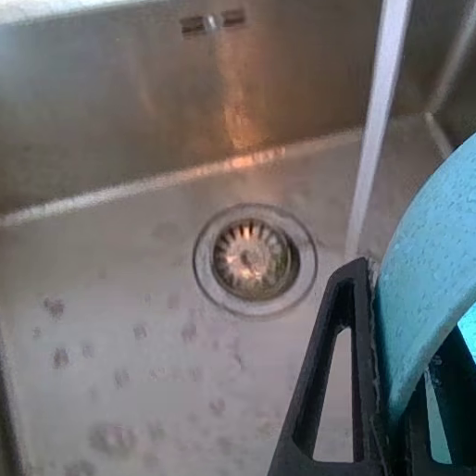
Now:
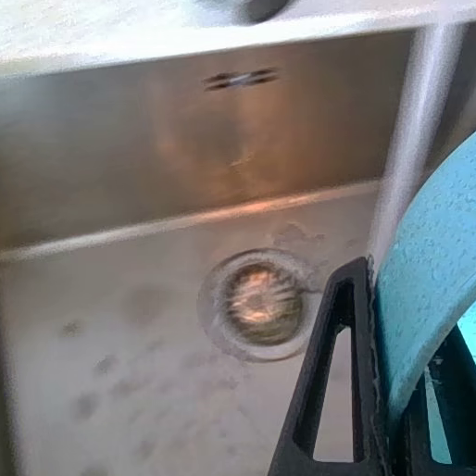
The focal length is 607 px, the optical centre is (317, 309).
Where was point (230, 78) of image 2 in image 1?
[202, 21]
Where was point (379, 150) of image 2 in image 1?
[361, 97]
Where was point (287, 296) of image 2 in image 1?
[278, 250]
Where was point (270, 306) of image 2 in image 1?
[263, 261]
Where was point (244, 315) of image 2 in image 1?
[238, 271]
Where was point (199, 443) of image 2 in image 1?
[196, 403]
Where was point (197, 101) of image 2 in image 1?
[170, 47]
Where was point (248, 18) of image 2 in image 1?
out of view
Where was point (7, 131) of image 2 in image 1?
out of view
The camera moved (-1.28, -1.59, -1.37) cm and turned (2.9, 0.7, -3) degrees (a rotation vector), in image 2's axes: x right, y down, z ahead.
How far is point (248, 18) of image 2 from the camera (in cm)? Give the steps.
In image 1: out of view, so can't triangulate
Estimated depth ≈ 43.5 cm
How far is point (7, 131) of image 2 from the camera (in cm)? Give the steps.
In image 1: out of view, so can't triangulate
Estimated depth ≈ 44.3 cm
